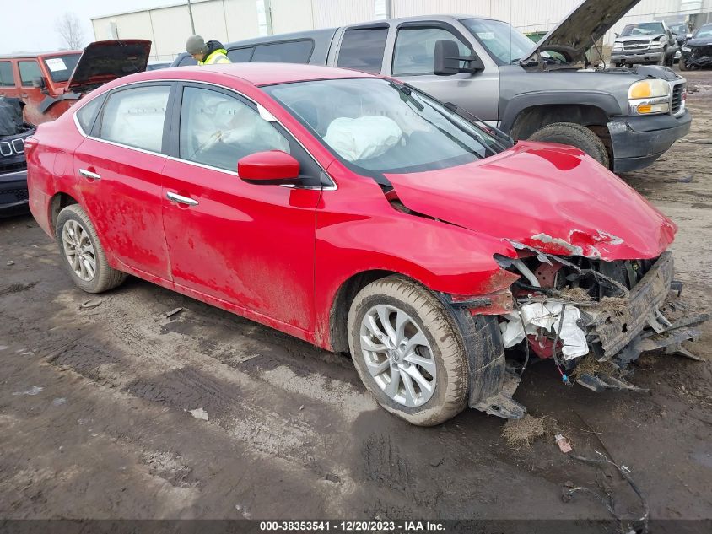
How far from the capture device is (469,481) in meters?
2.54

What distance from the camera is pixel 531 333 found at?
2732 millimetres

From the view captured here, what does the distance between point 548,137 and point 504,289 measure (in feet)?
13.3

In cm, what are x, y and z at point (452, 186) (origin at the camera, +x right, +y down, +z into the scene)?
(47, -39, 288)

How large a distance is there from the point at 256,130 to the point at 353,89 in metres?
0.73

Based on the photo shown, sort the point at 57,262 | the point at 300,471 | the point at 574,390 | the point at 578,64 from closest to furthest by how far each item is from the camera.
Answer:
the point at 300,471 → the point at 574,390 → the point at 57,262 → the point at 578,64

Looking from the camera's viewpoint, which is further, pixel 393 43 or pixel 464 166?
pixel 393 43

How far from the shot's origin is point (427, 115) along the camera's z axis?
12.4ft

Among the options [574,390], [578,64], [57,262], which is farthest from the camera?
[578,64]

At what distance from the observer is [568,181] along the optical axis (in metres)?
3.08

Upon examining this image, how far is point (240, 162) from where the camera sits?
2981mm

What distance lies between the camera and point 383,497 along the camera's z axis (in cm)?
248

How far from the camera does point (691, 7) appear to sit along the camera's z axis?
3082cm

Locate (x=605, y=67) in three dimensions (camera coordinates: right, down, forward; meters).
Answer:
(2.70, -2.16, 6.34)

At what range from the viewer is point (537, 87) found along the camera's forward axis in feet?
19.7

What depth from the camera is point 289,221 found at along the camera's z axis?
3.10m

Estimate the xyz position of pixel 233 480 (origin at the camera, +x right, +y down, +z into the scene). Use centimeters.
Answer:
(-55, 95, 262)

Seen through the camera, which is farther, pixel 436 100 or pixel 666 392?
pixel 436 100

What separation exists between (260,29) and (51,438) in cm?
4533

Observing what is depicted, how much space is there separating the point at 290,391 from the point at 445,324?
3.64ft

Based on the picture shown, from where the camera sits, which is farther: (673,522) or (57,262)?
(57,262)

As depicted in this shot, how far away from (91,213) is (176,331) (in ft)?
3.73

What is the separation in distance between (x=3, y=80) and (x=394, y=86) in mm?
10759
